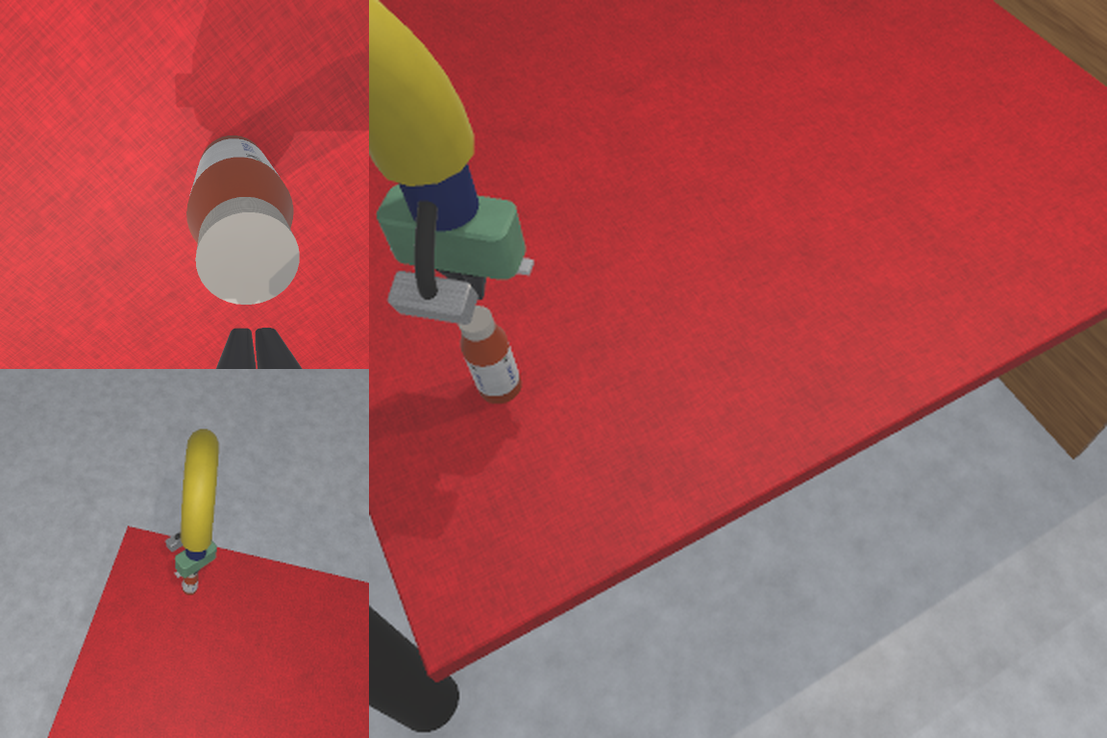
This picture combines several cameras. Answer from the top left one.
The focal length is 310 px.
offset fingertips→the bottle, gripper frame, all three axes 0.3 centimeters to the left, then 2.7 centimeters up, then 1.1 centimeters forward
